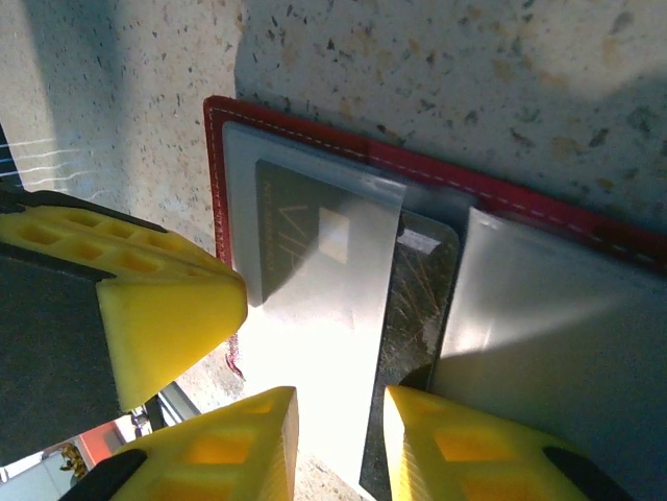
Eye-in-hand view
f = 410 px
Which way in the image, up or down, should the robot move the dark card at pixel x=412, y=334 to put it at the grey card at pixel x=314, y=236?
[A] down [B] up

B

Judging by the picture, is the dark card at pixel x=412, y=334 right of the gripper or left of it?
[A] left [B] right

B

